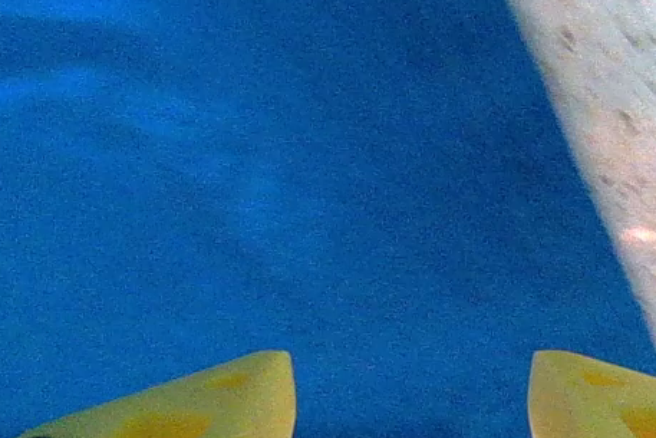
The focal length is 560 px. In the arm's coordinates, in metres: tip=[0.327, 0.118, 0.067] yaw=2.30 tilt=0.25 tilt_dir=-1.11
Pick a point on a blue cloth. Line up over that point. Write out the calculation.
Blue cloth: at (249, 119)
Spot straight below the gripper: (459, 227)
Offset right in the image ≈ -0.054 m
Offset up in the image ≈ 0.025 m
Image right, in the arm's axes = (cos(yaw), sin(yaw)) = (cos(2.30), sin(2.30)) = (-0.666, 0.746)
Image up, in the arm's axes = (-sin(yaw), cos(yaw)) = (-0.746, -0.666)
Move = offset right * image right + offset up * image up = -0.054 * (-0.666, 0.746) + 0.025 * (-0.746, -0.666) = (0.017, -0.057) m
New position = tip + move = (0.327, 0.118) + (0.017, -0.057) = (0.344, 0.061) m
Distance to move = sqrt(0.017^2 + (-0.057)^2) = 0.059 m
Lined up before moving (within 0.02 m)? 0.059 >= 0.02, so no
